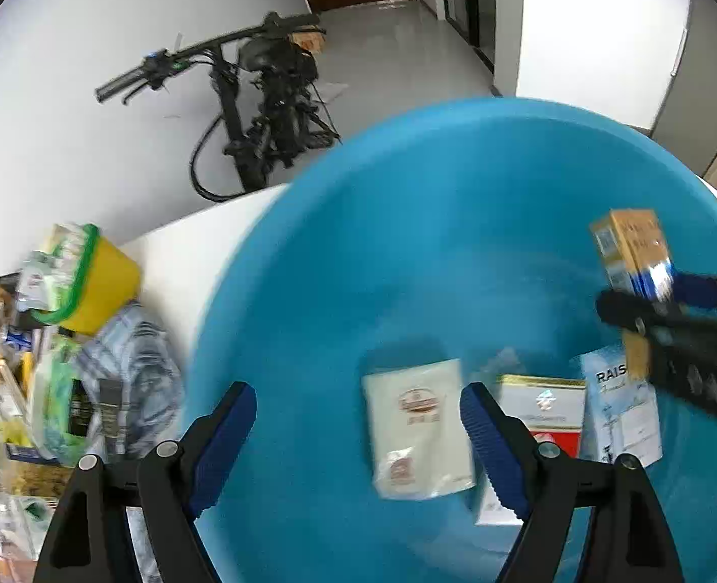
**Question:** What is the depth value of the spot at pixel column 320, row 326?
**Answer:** 166 mm

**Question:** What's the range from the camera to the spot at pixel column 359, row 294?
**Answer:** 183 mm

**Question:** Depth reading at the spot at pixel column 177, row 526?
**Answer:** 42 mm

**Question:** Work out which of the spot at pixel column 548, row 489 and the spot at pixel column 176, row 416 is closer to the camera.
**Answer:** the spot at pixel column 548, row 489

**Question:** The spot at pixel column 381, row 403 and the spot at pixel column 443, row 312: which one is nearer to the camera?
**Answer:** the spot at pixel column 381, row 403

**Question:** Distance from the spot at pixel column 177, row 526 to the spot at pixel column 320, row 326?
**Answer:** 129 mm

